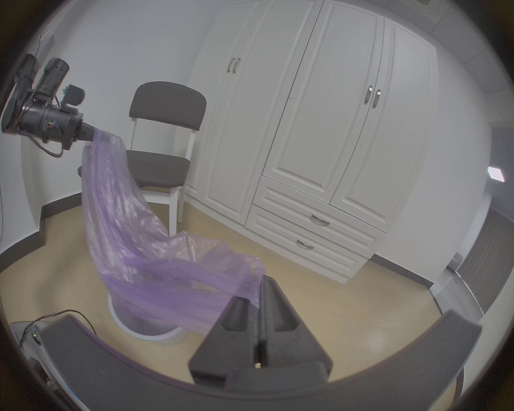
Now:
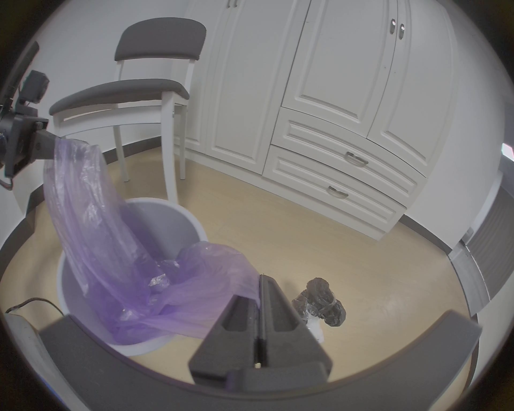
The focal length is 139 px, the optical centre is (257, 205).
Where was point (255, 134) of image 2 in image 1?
[240, 194]
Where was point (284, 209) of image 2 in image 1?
[260, 256]
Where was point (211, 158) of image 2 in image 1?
[204, 205]
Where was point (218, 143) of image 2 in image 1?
[211, 195]
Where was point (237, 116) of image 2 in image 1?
[227, 177]
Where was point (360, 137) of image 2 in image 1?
[323, 204]
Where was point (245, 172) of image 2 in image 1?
[231, 221]
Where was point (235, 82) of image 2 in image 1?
[228, 149]
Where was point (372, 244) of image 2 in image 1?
[336, 288]
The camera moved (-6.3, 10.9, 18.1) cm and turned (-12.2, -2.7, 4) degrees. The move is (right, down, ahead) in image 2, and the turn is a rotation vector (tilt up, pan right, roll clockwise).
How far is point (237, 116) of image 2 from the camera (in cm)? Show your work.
Match in image 1: (227, 177)
Lens distortion: too large to triangulate
Depth: about 63.3 cm
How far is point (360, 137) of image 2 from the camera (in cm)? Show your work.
Match in image 1: (323, 204)
Lens distortion: too large to triangulate
Depth: about 46.7 cm
